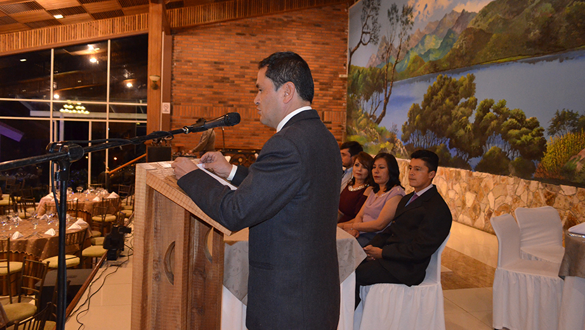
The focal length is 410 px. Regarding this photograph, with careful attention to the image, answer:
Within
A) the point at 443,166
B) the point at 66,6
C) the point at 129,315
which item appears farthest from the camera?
the point at 66,6

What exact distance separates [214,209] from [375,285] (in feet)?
6.21

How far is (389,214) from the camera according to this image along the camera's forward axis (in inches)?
124

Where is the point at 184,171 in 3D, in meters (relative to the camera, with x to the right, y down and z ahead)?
(-0.35, 0.02, 1.32)

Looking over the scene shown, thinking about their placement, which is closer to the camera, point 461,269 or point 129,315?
point 129,315

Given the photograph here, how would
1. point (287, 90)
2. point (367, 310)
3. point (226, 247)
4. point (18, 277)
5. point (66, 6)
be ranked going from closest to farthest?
point (287, 90) → point (226, 247) → point (367, 310) → point (18, 277) → point (66, 6)

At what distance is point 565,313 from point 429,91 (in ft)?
20.8

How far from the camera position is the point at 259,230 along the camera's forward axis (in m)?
1.36

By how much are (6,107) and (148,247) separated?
12298mm

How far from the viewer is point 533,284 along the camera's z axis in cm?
307

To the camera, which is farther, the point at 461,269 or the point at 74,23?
the point at 74,23

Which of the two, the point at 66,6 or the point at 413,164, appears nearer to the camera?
the point at 413,164

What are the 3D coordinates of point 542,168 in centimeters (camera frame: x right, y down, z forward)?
(343, 5, 560)

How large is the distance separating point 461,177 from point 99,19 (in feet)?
32.2

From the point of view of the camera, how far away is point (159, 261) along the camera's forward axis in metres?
1.41

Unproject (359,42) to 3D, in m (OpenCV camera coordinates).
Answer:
(1.86, -3.42, 11.34)

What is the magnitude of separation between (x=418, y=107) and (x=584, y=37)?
3801mm

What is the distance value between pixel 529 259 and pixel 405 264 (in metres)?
1.70

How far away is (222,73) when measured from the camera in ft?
36.6

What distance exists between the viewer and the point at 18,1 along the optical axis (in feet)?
28.3

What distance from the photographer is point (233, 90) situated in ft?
36.7

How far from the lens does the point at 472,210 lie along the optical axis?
23.1 ft

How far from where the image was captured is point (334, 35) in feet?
38.8
